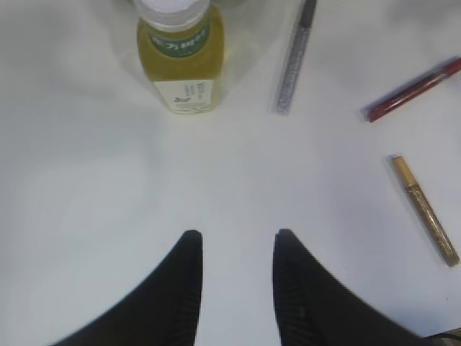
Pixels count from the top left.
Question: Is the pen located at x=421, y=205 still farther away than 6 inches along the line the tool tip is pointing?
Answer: yes

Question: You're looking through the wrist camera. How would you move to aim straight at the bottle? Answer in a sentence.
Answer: Jog 1.2 inches left and 2.7 inches up.

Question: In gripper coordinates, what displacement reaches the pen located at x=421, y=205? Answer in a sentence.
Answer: Shift 7.7 inches right, 4.1 inches down and 9.1 inches forward.

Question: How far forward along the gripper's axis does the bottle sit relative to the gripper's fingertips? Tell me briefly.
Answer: Roughly 4.2 inches ahead of the tips.

